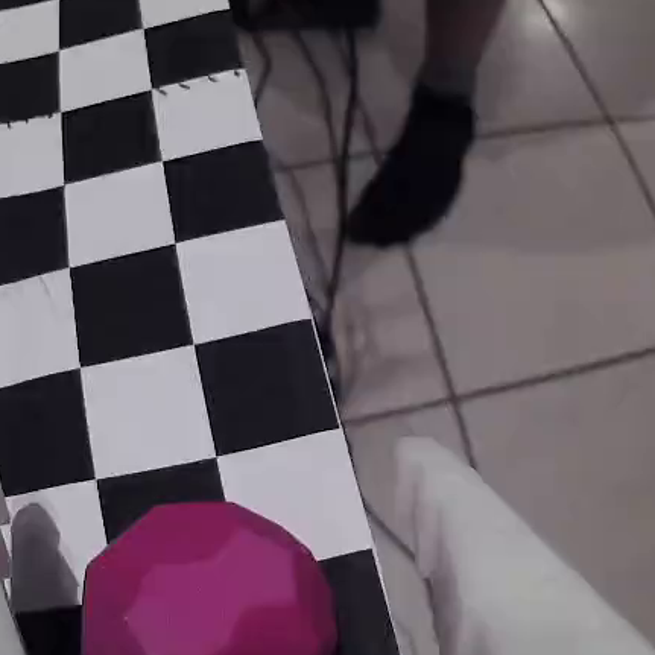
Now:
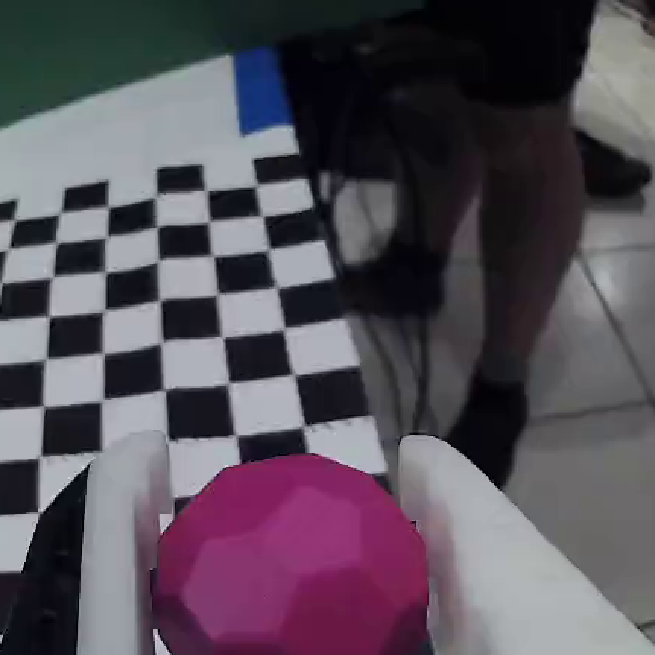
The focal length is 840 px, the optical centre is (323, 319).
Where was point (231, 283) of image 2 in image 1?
out of view
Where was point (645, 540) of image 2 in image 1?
[608, 265]
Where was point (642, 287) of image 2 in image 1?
[592, 6]
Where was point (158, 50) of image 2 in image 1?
out of view
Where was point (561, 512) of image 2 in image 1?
[516, 231]
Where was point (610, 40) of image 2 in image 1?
out of view
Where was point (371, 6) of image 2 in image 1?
out of view
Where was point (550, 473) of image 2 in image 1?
[503, 188]
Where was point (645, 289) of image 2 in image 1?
[595, 7]
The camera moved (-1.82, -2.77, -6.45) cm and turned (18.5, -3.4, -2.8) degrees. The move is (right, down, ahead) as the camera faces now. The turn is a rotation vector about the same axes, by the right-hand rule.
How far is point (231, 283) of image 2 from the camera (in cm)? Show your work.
Same point in image 1: out of view, so can't triangulate
Depth ≈ 28.8 cm
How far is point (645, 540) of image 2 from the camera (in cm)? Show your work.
Same point in image 1: (608, 265)
Lens distortion: too large to triangulate
Depth ≈ 97.2 cm
